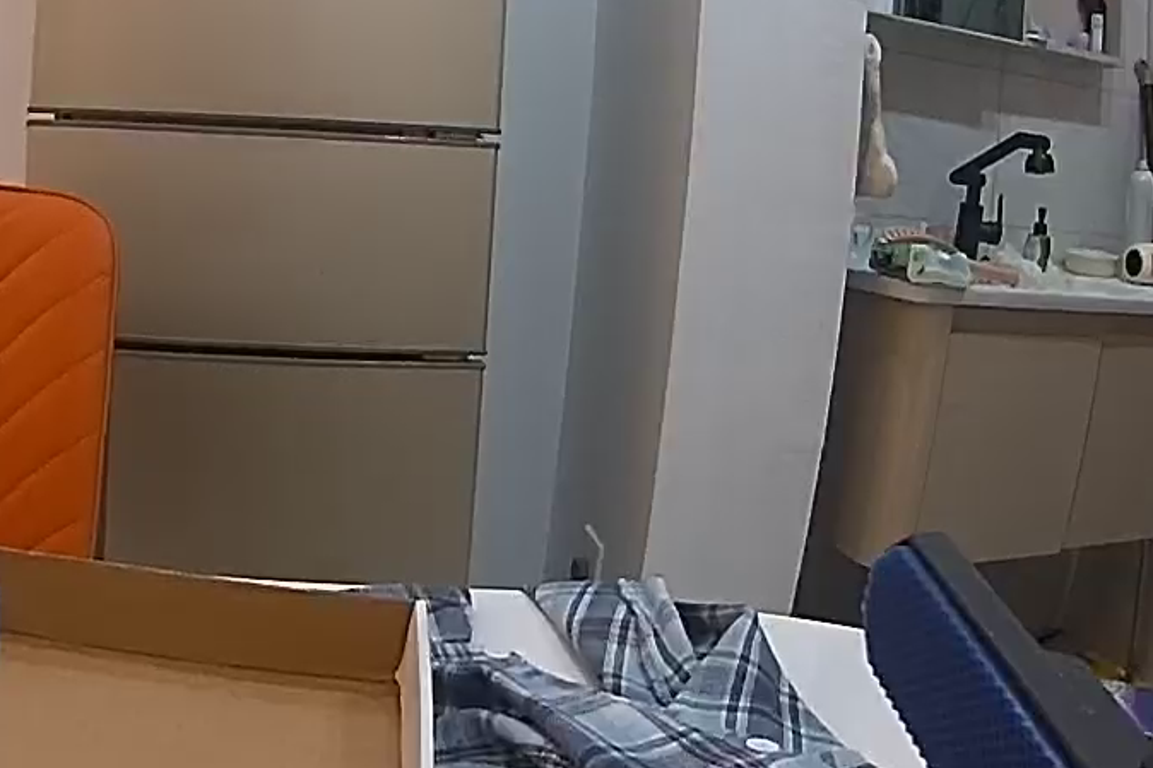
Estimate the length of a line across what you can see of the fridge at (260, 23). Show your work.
Actual span: about 50.3 cm
Endpoints: (38, 8), (502, 40)
Apparent span = sqrt((502 - 38)^2 + (40 - 8)^2) = 465 px
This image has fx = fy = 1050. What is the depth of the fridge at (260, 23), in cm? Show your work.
Distance from the camera = focal length * actual span / apparent span = 1050 * 50.3 / 465 = 113.6 cm
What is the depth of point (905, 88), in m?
1.71
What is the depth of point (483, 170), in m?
1.13
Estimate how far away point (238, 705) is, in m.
0.38
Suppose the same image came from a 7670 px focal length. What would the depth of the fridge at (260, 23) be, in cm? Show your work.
Distance from the camera = focal length * actual span / apparent span = 7670 * 50.3 / 465 = 829.7 cm
